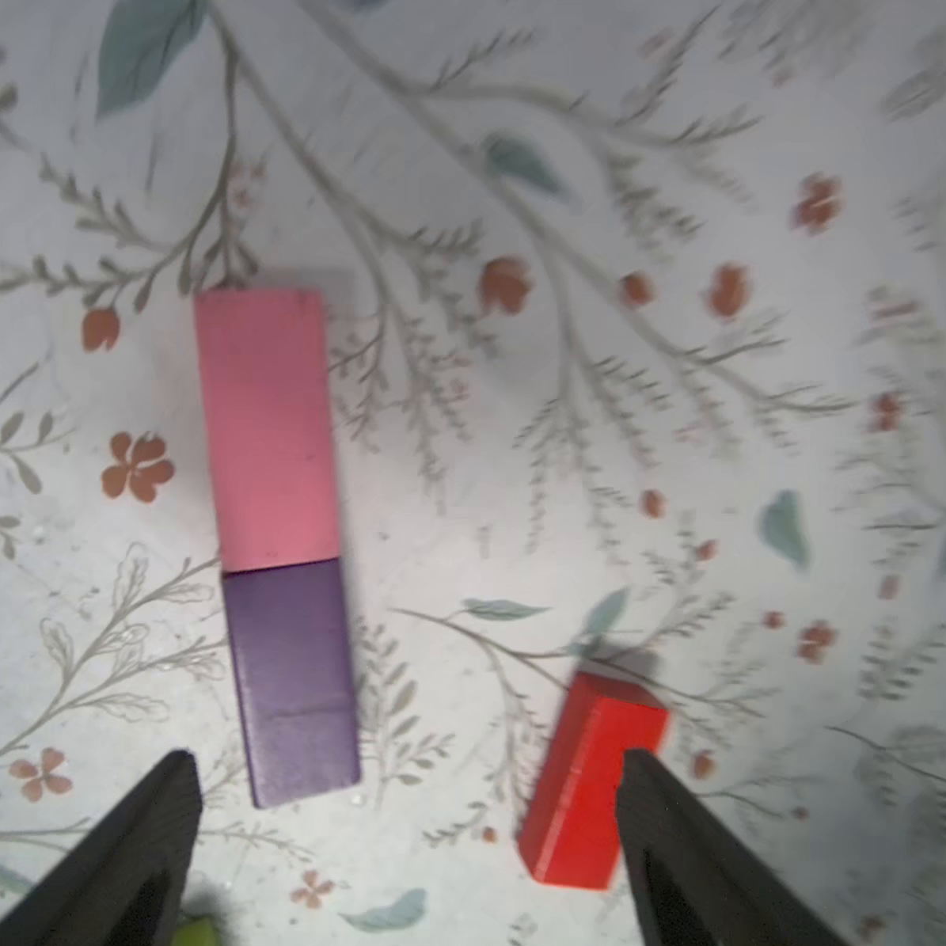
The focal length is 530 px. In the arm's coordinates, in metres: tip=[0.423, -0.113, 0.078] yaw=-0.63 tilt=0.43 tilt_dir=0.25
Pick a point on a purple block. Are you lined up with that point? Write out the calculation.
Purple block: pixel (294, 681)
Where the gripper would land: (356, 659)
Gap right in the image ~ -0.015 m
Gap up in the image ~ -0.003 m
Image right, in the arm's axes = (cos(yaw), sin(yaw)) = (cos(-0.63), sin(-0.63)) = (0.808, -0.589)
Image up, in the arm's axes = (-sin(yaw), cos(yaw)) = (0.589, 0.808)
Move = gap right * image right + gap up * image up = -0.015 * (0.808, -0.589) + (-0.003) * (0.589, 0.808) = (-0.014, 0.006) m
New position = tip + move = (0.423, -0.113) + (-0.014, 0.006) = (0.409, -0.107) m
Length of the move = sqrt((-0.014)**2 + 0.006**2) = 0.015 m
Lined up (within 0.02 m)? 0.015 < 0.02, so yes
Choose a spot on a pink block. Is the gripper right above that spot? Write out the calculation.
Pink block: pixel (264, 428)
Where the gripper would land: (356, 659)
Gap right in the image ~ -0.020 m
Gap up in the image ~ 0.056 m
Image right, in the arm's axes = (cos(yaw), sin(yaw)) = (cos(-0.63), sin(-0.63)) = (0.808, -0.589)
Image up, in the arm's axes = (-sin(yaw), cos(yaw)) = (0.589, 0.808)
Move = gap right * image right + gap up * image up = -0.020 * (0.808, -0.589) + 0.056 * (0.589, 0.808) = (0.017, 0.057) m
New position = tip + move = (0.423, -0.113) + (0.017, 0.057) = (0.440, -0.056) m
Length of the move = sqrt(0.017**2 + 0.057**2) = 0.059 m
Lined up (within 0.02 m)? 0.059 >= 0.02, so no
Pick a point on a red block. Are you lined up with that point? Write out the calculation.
Red block: pixel (583, 780)
Where the gripper would land: (356, 659)
Gap right in the image ~ 0.069 m
Gap up in the image ~ -0.046 m
Image right, in the arm's axes = (cos(yaw), sin(yaw)) = (cos(-0.63), sin(-0.63)) = (0.808, -0.589)
Image up, in the arm's axes = (-sin(yaw), cos(yaw)) = (0.589, 0.808)
Move = gap right * image right + gap up * image up = 0.069 * (0.808, -0.589) + (-0.046) * (0.589, 0.808) = (0.029, -0.078) m
New position = tip + move = (0.423, -0.113) + (0.029, -0.078) = (0.452, -0.191) m
Length of the move = sqrt(0.029**2 + (-0.078)**2) = 0.083 m
Lined up (within 0.02 m)? 0.083 >= 0.02, so no
